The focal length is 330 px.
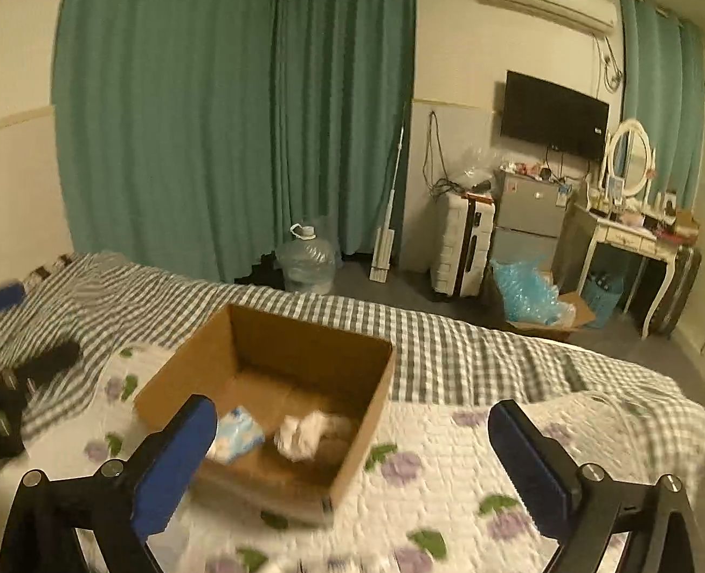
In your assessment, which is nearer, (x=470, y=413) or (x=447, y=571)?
(x=447, y=571)

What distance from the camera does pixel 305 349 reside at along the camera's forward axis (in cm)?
39.5

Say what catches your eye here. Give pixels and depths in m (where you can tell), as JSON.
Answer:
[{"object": "suitcase", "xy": [462, 244], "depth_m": 1.718}, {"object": "water jug", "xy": [308, 263]}, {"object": "light blue packet", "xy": [237, 434], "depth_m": 0.336}]

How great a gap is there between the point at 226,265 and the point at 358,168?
1048 mm

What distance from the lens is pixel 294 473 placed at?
321mm

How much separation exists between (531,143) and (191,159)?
1.908 m

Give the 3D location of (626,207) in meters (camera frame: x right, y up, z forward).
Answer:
(1.699, 0.518, 1.506)

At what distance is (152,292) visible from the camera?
61.9cm

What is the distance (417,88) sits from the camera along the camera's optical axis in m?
1.779

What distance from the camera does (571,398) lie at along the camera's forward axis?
0.360m

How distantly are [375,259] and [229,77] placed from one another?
143.8 cm

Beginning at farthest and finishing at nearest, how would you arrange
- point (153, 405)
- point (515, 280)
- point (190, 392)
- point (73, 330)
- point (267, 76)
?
point (267, 76) > point (515, 280) > point (73, 330) > point (190, 392) > point (153, 405)

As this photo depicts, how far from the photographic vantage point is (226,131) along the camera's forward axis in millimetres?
1555

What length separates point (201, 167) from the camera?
1.432 meters

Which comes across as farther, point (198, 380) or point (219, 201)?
point (219, 201)

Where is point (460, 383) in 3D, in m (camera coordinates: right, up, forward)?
(0.152, -0.135, 0.436)

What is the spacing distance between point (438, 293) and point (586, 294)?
3.116 ft

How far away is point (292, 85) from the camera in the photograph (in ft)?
6.234
